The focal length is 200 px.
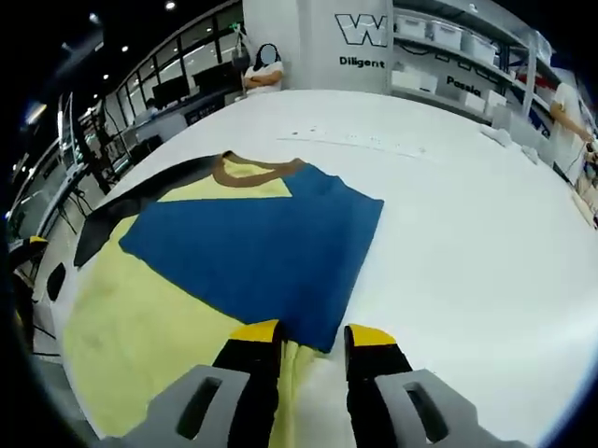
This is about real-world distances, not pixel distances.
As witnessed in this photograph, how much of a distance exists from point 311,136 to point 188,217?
240mm

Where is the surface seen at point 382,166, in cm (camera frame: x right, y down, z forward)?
(9.8, -8.9, 24.0)

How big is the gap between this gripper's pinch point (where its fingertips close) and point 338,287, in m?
0.02

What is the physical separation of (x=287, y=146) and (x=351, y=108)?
292 millimetres

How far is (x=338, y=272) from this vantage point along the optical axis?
140 millimetres

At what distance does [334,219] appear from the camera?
174mm

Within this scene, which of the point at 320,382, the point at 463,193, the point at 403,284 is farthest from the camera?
the point at 463,193

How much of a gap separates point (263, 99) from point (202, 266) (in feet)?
2.54

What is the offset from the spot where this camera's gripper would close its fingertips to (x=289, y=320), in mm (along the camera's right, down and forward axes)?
(-24, 2, -8)

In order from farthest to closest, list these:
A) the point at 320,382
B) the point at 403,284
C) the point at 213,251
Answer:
the point at 213,251 > the point at 403,284 > the point at 320,382

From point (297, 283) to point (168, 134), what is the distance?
2370 millimetres

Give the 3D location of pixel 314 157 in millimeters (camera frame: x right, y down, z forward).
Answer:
(8, -107, 264)

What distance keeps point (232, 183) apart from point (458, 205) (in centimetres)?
28.1

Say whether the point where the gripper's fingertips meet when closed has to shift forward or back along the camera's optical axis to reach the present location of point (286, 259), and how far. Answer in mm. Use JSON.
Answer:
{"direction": "forward", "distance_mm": 23}

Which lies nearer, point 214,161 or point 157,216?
point 157,216

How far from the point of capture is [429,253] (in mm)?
149

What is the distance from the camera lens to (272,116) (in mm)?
437

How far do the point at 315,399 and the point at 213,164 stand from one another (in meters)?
0.31

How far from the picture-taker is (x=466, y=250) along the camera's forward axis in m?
0.14

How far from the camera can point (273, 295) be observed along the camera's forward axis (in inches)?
5.19

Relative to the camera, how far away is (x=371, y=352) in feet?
0.25

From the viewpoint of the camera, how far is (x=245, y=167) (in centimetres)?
25.0

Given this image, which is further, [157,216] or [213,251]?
[157,216]

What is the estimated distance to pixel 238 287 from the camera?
0.449ft

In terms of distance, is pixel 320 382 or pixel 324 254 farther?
pixel 324 254

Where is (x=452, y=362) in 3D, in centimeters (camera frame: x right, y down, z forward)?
(10.0, 9.0, 8.7)

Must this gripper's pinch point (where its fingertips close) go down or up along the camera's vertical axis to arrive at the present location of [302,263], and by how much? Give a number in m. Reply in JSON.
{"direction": "up", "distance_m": 0.032}
